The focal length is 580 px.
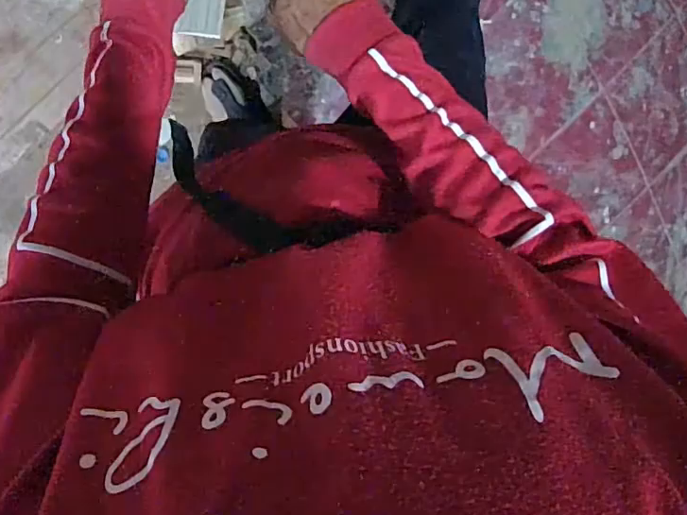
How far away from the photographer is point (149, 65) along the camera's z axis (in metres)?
0.368

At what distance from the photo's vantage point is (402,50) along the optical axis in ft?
1.309

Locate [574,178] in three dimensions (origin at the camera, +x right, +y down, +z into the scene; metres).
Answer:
(0.572, -0.166, 1.333)

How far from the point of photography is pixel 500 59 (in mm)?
1192

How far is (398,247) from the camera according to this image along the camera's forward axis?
340mm

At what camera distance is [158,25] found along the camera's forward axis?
367 mm

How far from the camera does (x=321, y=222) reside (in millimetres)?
398

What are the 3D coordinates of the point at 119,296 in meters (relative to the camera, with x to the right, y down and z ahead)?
(-0.135, 0.026, 0.338)

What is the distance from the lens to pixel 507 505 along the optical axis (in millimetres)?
187

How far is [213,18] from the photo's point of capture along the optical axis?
18.02 inches

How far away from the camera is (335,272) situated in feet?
1.022

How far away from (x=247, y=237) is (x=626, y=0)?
1.225m

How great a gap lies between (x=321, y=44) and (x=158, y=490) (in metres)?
0.316

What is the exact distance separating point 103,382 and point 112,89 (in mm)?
197

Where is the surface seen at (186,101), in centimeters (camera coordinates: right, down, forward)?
(-33.2, -33.3, 118.2)
